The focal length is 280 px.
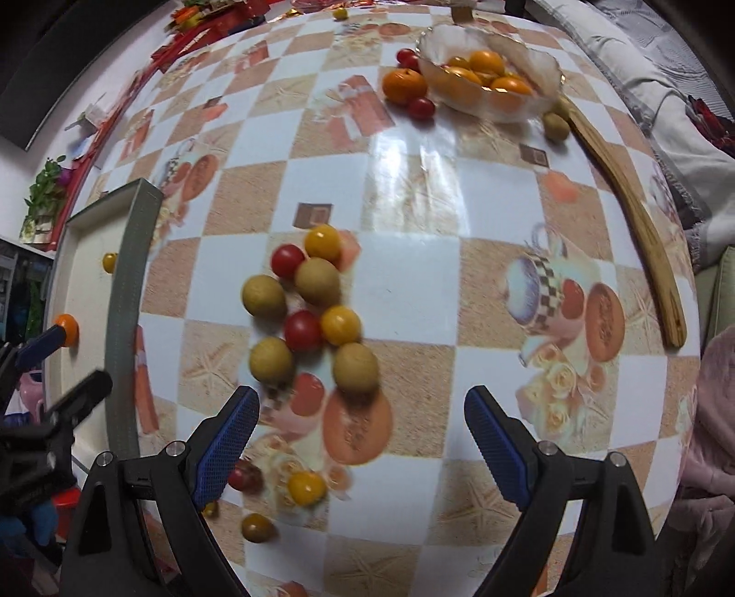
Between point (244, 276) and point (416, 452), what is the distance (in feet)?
0.52

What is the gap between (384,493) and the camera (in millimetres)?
144

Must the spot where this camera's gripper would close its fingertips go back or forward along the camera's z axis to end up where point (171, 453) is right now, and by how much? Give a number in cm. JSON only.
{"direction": "back", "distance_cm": 6.6}

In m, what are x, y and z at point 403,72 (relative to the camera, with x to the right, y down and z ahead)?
(0.034, -0.190, 0.161)

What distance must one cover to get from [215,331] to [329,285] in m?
0.09

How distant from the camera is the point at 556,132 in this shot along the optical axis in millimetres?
150

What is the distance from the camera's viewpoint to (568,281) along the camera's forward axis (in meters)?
0.14

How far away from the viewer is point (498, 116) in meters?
0.15

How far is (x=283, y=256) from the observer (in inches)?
6.27

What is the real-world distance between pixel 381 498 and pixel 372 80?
1.094ft

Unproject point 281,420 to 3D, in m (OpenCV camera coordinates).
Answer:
(-0.049, 0.066, 0.161)

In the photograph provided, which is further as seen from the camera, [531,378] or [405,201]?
[405,201]

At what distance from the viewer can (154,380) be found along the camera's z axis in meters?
0.18

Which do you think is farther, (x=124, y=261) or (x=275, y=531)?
(x=124, y=261)

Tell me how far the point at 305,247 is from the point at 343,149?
90mm

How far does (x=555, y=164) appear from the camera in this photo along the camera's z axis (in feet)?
0.52

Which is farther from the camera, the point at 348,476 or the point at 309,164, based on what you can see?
the point at 309,164

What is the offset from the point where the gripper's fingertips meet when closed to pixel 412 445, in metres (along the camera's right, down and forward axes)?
(0.028, 0.038, 0.017)

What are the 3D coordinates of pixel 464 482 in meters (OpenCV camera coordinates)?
(0.061, 0.100, 0.137)

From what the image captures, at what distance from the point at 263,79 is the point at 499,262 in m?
0.32

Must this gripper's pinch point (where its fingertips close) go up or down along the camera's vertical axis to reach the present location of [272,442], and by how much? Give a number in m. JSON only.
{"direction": "down", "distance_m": 0.045}

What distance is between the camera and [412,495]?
14.1 cm

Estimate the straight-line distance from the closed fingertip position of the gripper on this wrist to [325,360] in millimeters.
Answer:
41

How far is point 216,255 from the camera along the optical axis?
188 millimetres

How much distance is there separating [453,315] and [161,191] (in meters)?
0.29
